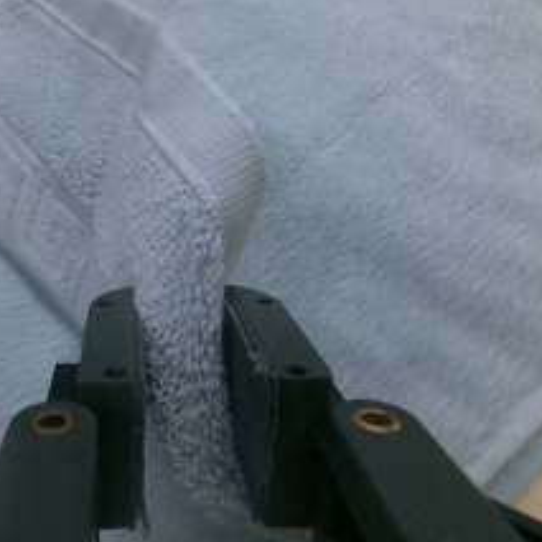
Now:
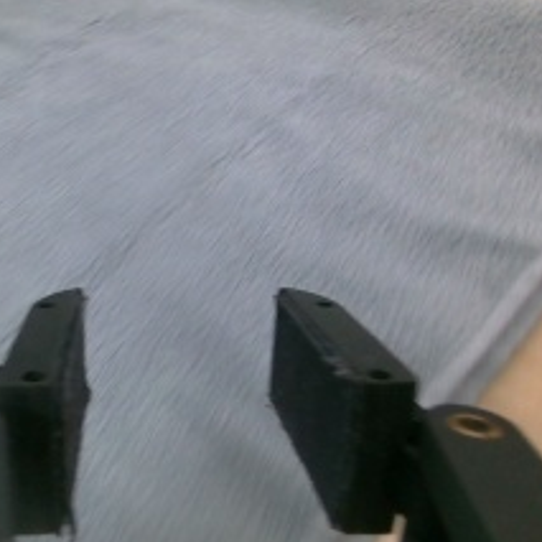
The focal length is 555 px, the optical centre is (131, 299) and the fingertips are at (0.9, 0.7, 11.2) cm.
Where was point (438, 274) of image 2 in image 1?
out of view
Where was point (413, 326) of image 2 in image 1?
out of view
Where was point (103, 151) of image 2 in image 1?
[253, 84]
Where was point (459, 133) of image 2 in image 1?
out of view
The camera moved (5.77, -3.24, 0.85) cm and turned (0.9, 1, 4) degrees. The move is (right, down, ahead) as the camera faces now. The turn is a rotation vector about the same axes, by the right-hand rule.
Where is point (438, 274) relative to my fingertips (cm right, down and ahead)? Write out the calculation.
In image 1: out of view, so can't triangulate
Estimated depth ~ 17.5 cm
Right of the camera = (x - centre x) * depth / focal length = (438 - 131) * 17.5 / 555 = 9.7 cm
Down from the camera = (y - centre y) * depth / focal length = (274 - 299) * 17.5 / 555 = -0.8 cm
Offset = (right, down, depth) - fingertips = (9.7, -0.8, 17.5) - (0.9, 0.7, 11.2) = (8.8, -1.5, 6.3) cm
Would the fingertips close on that exact spot? no
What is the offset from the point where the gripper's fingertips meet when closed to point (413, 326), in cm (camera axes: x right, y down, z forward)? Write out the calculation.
In image 1: out of view, so can't triangulate
Estimated depth ~ 16.7 cm
Right of the camera = (x - centre x) * depth / focal length = (413 - 131) * 16.7 / 555 = 8.5 cm
Down from the camera = (y - centre y) * depth / focal length = (326 - 299) * 16.7 / 555 = 0.8 cm
Offset = (right, down, depth) - fingertips = (8.5, 0.8, 16.7) - (0.9, 0.7, 11.2) = (7.6, 0.1, 5.5) cm
Would the fingertips close on that exact spot? no
